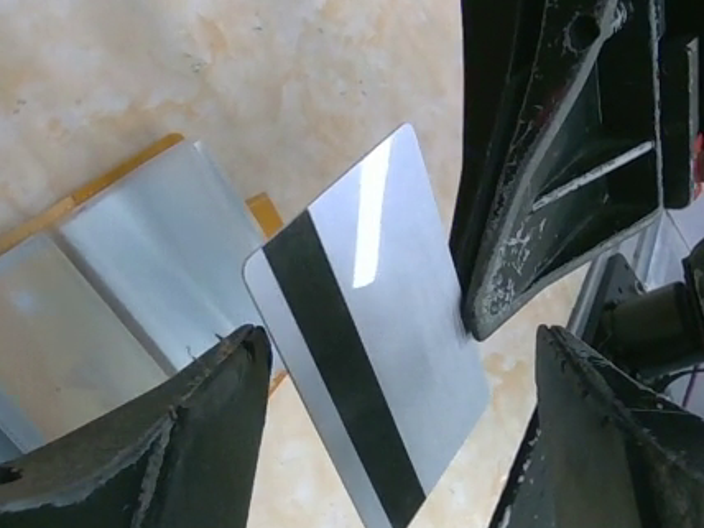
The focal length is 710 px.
Query: In this picture, how far from the camera is point (145, 50), in centimetres?
Result: 30.9 centimetres
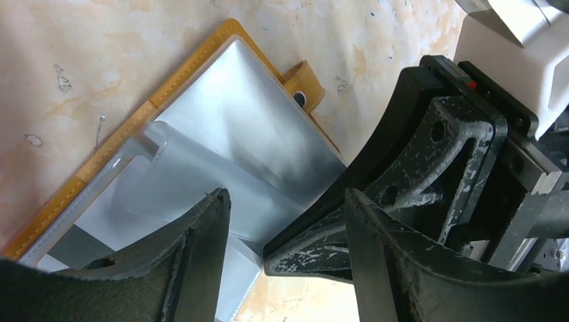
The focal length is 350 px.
Query: In this picture, how far from the camera is point (171, 195), in centimetres?
Result: 15.3 centimetres
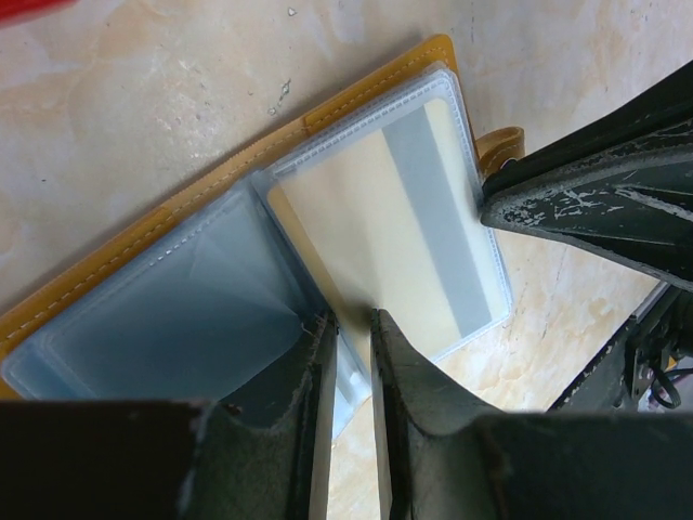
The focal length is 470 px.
Query: In this picture, how far from the camera is point (321, 94), in centimetres?
Result: 13.5 centimetres
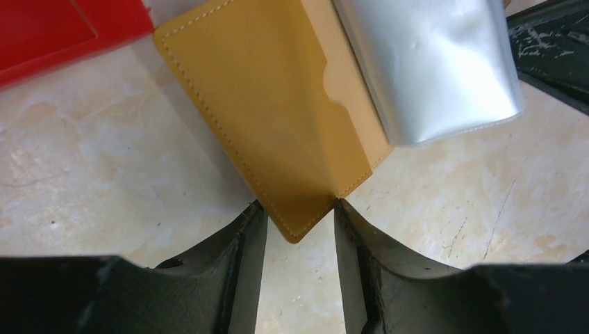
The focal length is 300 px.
Query: In this picture, how far from the camera is point (31, 219), in centimetres?
Result: 11.9 centimetres
